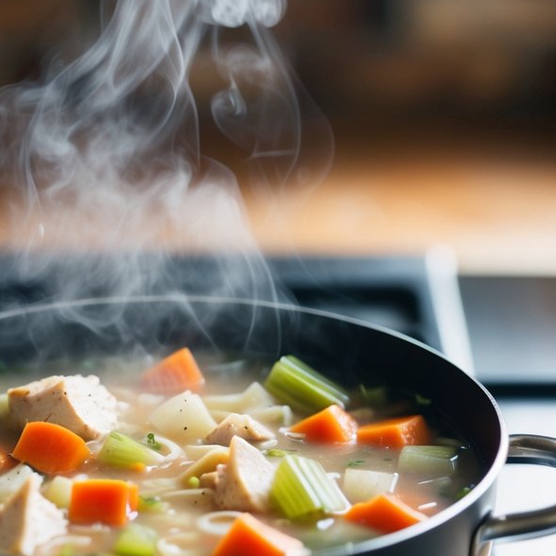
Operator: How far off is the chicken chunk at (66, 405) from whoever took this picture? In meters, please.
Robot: 0.811 meters
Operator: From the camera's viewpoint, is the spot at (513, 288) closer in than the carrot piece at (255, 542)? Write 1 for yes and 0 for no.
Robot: 0
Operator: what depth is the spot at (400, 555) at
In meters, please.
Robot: 0.637 meters
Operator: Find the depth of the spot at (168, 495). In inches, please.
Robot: 30.6 inches
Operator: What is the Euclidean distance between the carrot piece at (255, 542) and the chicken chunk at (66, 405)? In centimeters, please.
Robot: 12.9 centimeters
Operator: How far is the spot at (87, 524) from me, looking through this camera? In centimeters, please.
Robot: 75.4 centimeters
